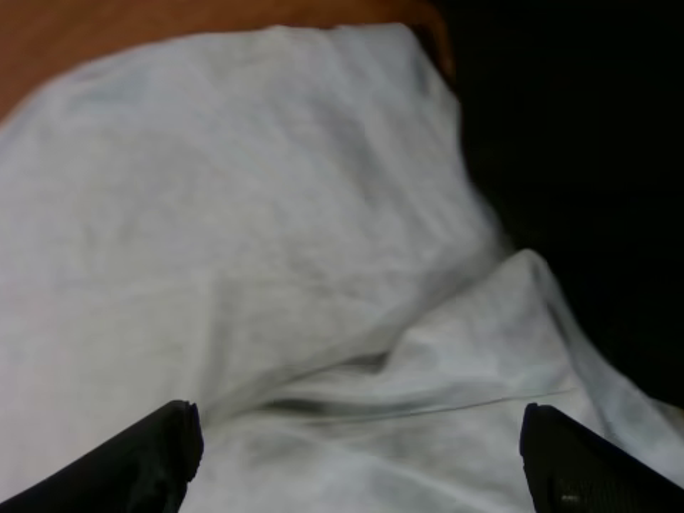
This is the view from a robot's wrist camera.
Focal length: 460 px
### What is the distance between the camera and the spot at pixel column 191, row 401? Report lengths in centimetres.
20.9 cm

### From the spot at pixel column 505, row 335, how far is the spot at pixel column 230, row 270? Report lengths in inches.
4.7 in

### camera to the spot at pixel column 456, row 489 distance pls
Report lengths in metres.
0.168 m

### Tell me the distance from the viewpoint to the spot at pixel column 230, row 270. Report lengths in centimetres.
20.9 cm

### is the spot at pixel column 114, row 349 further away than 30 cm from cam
no

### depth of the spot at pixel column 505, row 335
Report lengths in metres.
0.166 m

